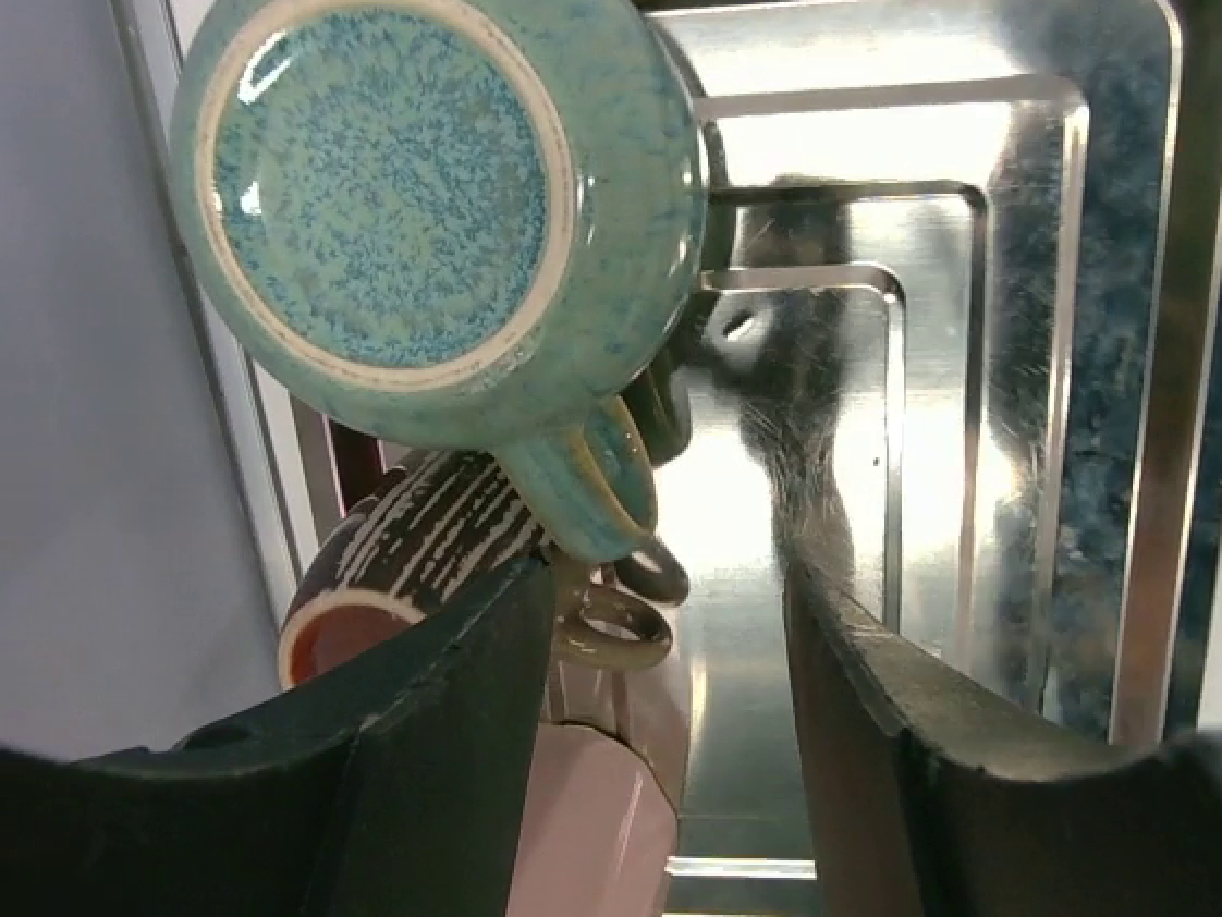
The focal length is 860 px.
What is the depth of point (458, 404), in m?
0.16
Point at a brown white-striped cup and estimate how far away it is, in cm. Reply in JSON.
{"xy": [443, 519], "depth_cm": 20.1}
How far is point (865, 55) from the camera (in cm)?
21.1
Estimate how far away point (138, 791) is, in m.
0.04
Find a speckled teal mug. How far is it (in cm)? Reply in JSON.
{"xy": [438, 166], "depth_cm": 14.8}
